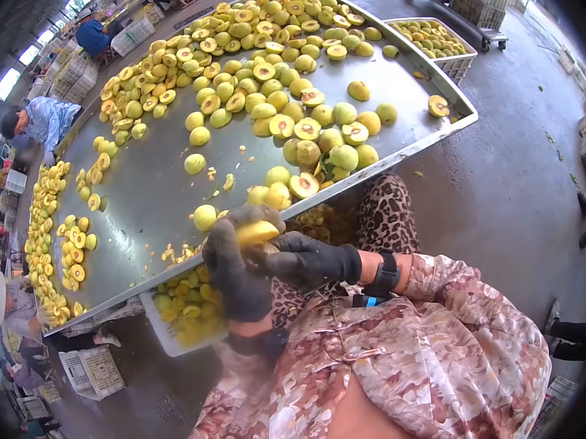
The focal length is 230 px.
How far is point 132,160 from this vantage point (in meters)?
0.62

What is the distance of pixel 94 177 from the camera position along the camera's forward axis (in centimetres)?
59.2

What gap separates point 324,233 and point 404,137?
0.39 m

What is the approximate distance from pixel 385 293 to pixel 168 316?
76.4cm

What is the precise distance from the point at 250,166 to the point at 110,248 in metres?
0.55

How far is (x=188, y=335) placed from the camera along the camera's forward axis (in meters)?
0.67

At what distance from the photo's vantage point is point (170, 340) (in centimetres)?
64.7

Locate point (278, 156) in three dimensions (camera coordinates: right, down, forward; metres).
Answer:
(-0.034, -0.150, 0.525)

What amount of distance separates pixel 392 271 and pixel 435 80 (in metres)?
0.62

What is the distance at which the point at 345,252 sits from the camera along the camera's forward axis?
297mm

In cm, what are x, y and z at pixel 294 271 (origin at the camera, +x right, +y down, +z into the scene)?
(0.2, 6.4, 27.4)

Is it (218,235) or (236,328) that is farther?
(236,328)

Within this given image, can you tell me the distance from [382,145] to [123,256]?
0.80m

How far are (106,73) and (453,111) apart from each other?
9.555 feet

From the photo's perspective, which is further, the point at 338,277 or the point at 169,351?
the point at 169,351

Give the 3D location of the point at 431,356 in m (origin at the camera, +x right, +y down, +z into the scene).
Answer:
(0.119, 0.115, 0.137)

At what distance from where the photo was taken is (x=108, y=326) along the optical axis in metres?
0.98

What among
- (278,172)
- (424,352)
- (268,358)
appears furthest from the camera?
(278,172)

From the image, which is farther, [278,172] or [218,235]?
[278,172]

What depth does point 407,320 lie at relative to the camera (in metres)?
0.20

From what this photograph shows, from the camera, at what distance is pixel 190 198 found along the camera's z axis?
546mm

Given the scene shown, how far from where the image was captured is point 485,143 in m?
0.84

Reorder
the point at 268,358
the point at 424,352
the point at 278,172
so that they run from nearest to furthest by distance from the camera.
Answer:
the point at 424,352 < the point at 268,358 < the point at 278,172
